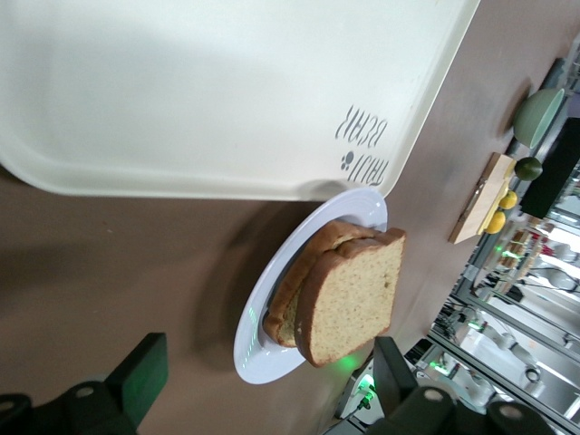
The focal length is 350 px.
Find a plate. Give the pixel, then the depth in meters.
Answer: 263,358, 0.334m
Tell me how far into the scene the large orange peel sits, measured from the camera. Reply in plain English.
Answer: This photo doesn't show any large orange peel.
